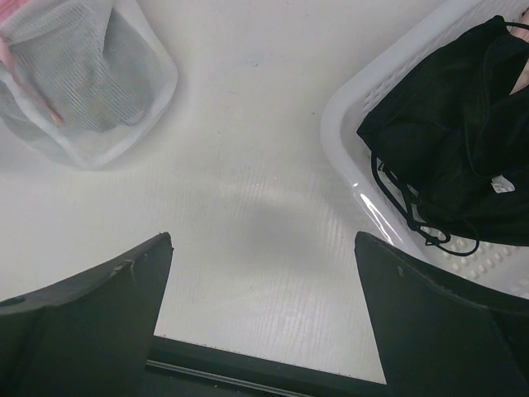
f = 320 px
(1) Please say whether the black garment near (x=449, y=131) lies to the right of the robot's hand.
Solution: Yes.
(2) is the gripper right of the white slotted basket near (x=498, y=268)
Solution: No.
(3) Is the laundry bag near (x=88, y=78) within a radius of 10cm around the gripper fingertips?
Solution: No.
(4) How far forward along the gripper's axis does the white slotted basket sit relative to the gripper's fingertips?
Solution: 6.9cm.
